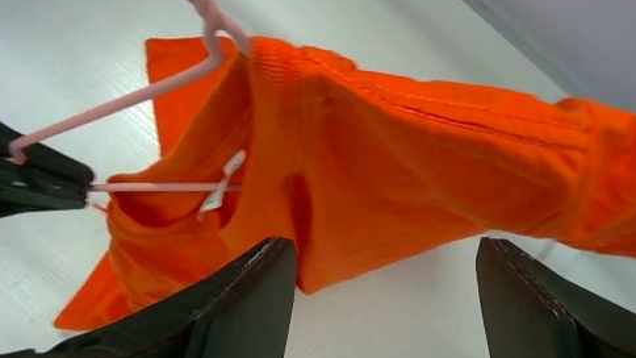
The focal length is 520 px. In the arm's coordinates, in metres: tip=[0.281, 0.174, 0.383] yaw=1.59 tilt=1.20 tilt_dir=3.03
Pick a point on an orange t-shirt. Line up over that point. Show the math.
Orange t-shirt: at (372, 169)
Going straight down, the gripper lands at: (264, 318)
Error right in the image ≈ 0.006 m
Error up in the image ≈ 0.034 m
Image right, in the arm's axes = (cos(yaw), sin(yaw)) = (cos(1.59), sin(1.59)) = (-0.019, 1.000)
Image up, in the arm's axes = (-sin(yaw), cos(yaw)) = (-1.000, -0.019)
Move = error right * image right + error up * image up = 0.006 * (-0.019, 1.000) + 0.034 * (-1.000, -0.019) = (-0.034, 0.005) m
Goal = tip + move = (0.281, 0.174) + (-0.034, 0.005) = (0.247, 0.179) m
Distance to move = sqrt((-0.034)^2 + 0.005^2) = 0.034 m
Lined up already (within 0.02 m)? 0.034 >= 0.02, so no
